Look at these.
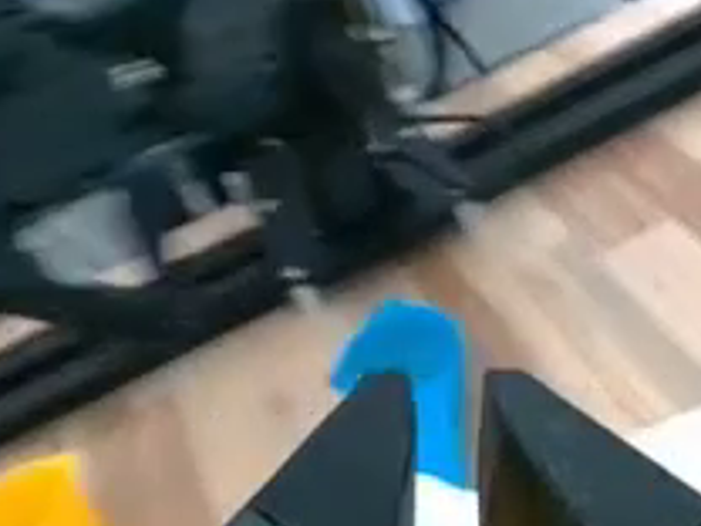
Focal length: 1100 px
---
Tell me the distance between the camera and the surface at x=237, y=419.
22.7 inches or so.
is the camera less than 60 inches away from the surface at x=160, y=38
Yes
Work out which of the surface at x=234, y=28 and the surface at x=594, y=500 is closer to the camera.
The surface at x=594, y=500.
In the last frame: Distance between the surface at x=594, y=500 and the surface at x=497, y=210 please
approx 22.8 inches
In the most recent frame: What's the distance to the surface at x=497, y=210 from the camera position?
Its depth is about 25.5 inches.
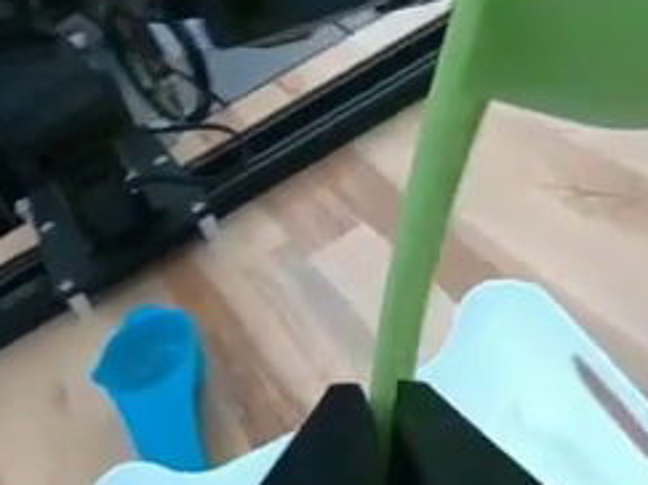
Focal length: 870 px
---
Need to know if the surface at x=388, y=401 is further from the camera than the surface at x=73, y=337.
No
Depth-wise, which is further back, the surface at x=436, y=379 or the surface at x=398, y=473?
That would be the surface at x=436, y=379.
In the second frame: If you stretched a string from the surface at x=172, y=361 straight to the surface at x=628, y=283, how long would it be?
Close to 9.7 inches.
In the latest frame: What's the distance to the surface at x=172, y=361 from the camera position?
The depth is 18.8 inches.
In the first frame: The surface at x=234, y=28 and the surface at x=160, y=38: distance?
roughly 1.9 inches
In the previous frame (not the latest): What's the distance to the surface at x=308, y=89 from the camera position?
The surface at x=308, y=89 sits about 24.3 inches away.
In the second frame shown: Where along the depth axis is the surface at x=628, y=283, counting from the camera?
Around 17.1 inches.
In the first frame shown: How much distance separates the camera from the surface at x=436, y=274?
The surface at x=436, y=274 sits about 24.2 inches away.
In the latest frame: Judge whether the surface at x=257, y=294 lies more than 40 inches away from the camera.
No
